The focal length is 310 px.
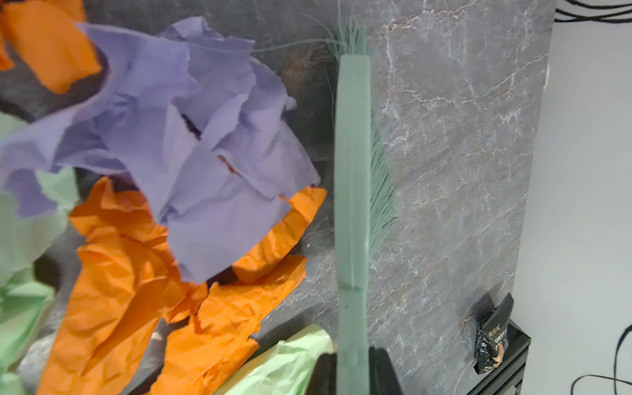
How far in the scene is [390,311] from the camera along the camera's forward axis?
234mm

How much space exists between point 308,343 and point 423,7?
20.2cm

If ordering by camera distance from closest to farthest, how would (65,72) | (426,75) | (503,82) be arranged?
(65,72) < (426,75) < (503,82)

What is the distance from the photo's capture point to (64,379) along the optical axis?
0.382 ft

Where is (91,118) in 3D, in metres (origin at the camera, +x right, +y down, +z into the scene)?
(-0.072, -0.024, 0.109)

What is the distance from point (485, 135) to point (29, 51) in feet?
0.859

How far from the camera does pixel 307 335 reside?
18.7cm

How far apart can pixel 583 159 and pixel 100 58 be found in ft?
1.316

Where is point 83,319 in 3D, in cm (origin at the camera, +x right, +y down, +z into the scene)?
(-7.9, 3.9, 11.7)

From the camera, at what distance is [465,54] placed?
203 mm

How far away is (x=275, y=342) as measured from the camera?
19.2 cm

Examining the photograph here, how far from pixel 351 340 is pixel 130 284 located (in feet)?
0.290

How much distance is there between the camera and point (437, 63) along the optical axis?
7.60 inches

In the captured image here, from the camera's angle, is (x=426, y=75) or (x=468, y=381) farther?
(x=468, y=381)

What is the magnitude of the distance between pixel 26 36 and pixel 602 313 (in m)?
0.483

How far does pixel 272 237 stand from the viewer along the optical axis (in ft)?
0.508

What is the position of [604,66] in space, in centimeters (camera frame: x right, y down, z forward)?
(28.0, -11.9, 26.4)

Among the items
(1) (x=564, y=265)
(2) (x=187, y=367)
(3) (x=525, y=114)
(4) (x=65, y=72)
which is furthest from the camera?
(1) (x=564, y=265)

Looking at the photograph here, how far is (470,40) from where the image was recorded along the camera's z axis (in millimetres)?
202

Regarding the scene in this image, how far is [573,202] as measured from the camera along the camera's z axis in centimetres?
31.0

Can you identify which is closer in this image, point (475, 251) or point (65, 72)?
point (65, 72)

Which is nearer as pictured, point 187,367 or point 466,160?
point 187,367

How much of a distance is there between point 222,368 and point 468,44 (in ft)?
0.807
